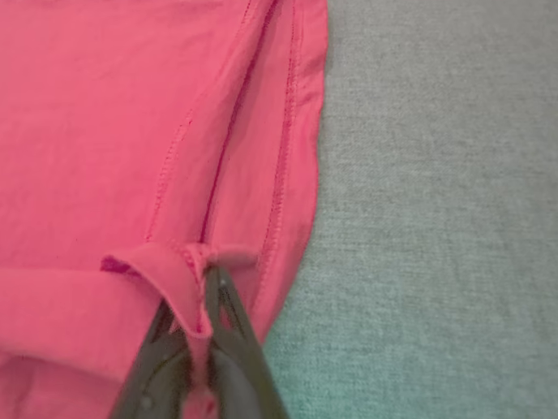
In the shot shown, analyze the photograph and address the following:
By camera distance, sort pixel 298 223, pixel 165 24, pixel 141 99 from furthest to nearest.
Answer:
pixel 165 24
pixel 141 99
pixel 298 223

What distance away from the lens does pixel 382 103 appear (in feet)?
0.62

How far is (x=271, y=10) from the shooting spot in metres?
0.21

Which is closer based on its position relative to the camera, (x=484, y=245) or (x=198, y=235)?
(x=198, y=235)

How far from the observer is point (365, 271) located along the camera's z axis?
0.483ft

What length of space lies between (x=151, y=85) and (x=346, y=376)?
146 mm

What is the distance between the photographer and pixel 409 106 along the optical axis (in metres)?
0.19

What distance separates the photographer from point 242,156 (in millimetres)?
160

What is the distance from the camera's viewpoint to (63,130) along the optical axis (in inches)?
6.40

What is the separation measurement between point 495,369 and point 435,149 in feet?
0.28

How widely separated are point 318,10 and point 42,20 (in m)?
0.14

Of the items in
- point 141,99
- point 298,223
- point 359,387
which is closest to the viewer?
point 359,387

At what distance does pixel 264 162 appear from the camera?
16.1 centimetres

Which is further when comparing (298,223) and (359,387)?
(298,223)

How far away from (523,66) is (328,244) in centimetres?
13.4

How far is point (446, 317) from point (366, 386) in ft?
0.12

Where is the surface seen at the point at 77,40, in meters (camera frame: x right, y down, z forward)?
(-0.103, -0.088, 0.197)

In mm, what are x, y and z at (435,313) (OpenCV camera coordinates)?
(51, 35, 143)

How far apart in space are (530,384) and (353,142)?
103mm

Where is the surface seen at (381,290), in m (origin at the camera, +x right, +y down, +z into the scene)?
(0.034, 0.028, 0.145)

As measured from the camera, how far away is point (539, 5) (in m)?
0.25

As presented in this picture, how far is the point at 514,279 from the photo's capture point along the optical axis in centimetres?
15.2
